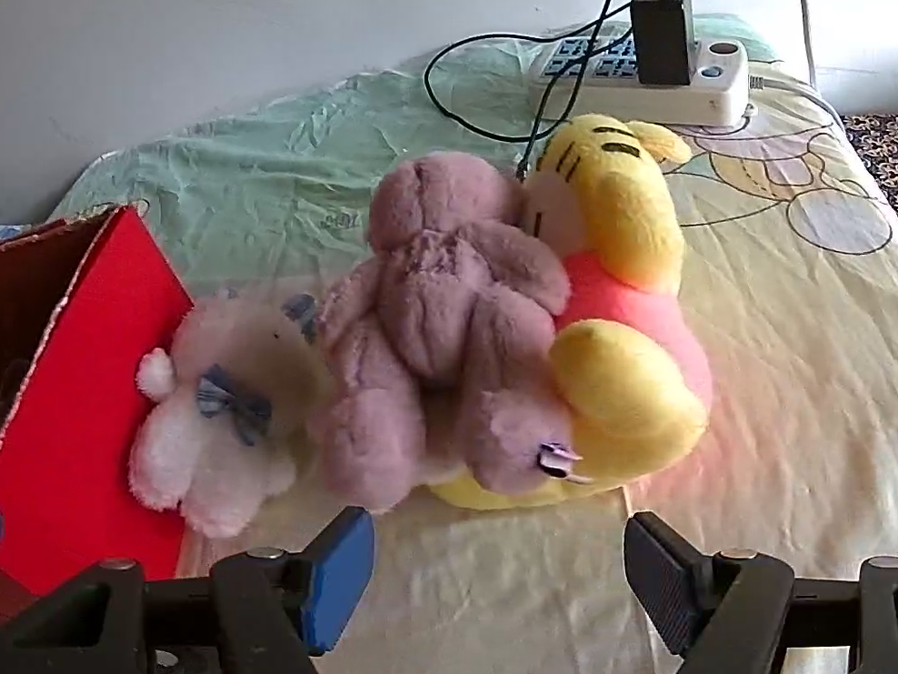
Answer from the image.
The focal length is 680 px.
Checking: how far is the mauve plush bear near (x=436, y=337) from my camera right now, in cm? Approx. 24.2 cm.
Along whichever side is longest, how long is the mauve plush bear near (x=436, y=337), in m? Approx. 0.129 m.
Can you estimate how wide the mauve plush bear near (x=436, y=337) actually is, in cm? Approx. 9.1 cm.
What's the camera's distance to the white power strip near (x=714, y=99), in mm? Approx. 434 mm.
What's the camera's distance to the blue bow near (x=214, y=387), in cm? Approx. 29.8 cm.
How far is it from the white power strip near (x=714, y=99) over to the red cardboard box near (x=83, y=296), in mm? Approx. 406 mm.
